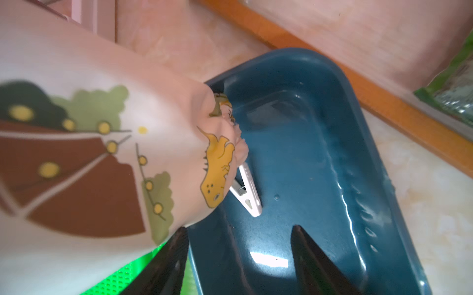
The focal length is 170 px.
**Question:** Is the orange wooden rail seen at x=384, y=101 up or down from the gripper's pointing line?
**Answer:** For pointing at the orange wooden rail seen at x=384, y=101, the required vertical shift in gripper coordinates is up.

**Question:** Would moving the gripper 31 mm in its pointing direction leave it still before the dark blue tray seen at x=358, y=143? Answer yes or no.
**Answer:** Yes

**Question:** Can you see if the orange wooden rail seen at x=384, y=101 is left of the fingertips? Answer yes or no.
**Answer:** No

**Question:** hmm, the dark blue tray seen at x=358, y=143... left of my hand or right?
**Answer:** For the dark blue tray seen at x=358, y=143, it's right.

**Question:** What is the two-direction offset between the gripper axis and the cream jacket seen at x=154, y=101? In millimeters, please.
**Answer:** Aligning the claw with the cream jacket seen at x=154, y=101 in the tool frame takes 38 mm left and 70 mm up.

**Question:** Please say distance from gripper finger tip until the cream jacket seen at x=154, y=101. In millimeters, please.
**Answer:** About 80 mm from the cream jacket seen at x=154, y=101.

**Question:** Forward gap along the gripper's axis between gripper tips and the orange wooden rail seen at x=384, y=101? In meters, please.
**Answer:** I'd say 0.091 m.

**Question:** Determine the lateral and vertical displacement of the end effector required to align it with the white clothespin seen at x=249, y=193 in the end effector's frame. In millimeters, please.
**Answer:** The in-plane displacement from the gripper axis to the white clothespin seen at x=249, y=193 amounts to 12 mm right and 43 mm down.

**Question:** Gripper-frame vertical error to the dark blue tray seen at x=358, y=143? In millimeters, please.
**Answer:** The TCP, moving up or down in the gripper's frame to center on the dark blue tray seen at x=358, y=143, needs to go 30 mm up.

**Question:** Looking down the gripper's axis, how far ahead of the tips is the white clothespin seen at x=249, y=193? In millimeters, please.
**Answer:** Around 79 mm forward.

